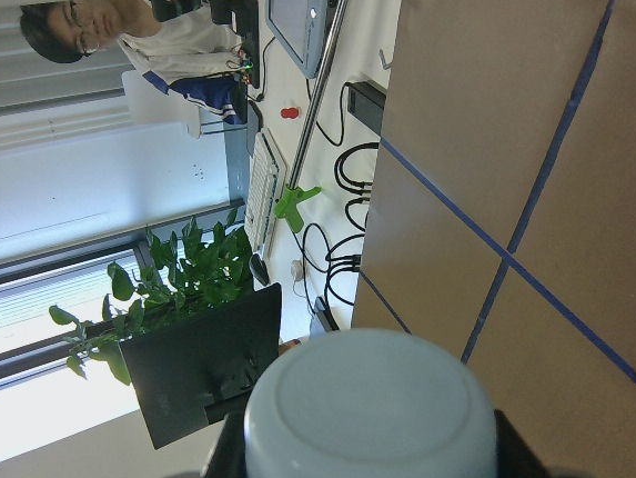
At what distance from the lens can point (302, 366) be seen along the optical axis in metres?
0.125

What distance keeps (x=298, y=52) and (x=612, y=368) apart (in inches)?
28.07

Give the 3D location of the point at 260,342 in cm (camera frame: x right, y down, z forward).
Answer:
(-12.6, 22.7, 112.3)

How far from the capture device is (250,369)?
1.171 m

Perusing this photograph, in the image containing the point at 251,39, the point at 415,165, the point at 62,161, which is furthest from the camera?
the point at 62,161

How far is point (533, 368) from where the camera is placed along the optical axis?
1.724 ft

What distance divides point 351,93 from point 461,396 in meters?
0.720

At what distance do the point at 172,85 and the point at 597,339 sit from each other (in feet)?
4.741

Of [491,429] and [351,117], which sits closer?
[491,429]

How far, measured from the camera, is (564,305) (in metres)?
0.464

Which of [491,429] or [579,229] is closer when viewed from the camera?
[491,429]

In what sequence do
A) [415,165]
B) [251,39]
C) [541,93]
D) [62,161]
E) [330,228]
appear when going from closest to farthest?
[541,93] → [415,165] → [330,228] → [251,39] → [62,161]

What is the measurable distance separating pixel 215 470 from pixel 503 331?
490mm

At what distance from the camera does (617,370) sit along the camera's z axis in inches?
16.97

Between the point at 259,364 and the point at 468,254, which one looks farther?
the point at 259,364

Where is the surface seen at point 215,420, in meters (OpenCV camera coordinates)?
(-0.227, 0.404, 1.140)

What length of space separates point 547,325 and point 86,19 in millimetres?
1280

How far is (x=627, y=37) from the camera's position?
1.134 ft

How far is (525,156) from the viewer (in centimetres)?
45.7

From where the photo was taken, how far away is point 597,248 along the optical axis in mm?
415

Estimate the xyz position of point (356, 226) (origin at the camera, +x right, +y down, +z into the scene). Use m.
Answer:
(0.063, -0.021, 0.837)

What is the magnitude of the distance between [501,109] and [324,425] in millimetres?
426

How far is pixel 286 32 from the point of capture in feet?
3.059
